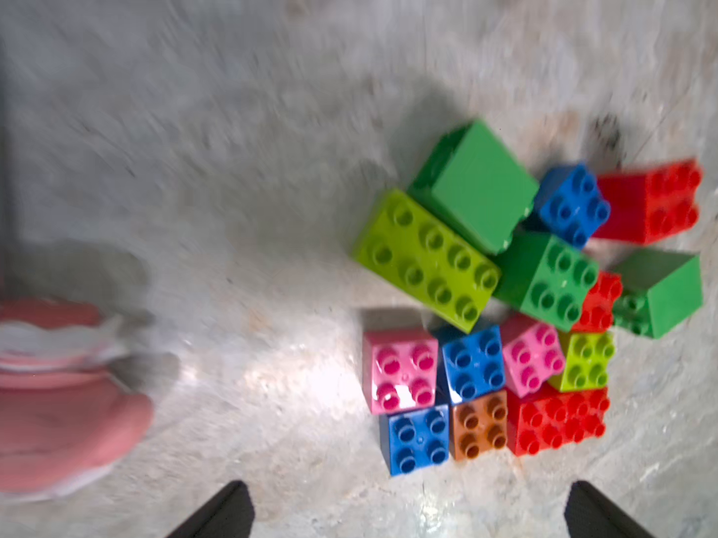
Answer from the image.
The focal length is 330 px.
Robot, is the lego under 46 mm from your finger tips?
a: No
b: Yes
a
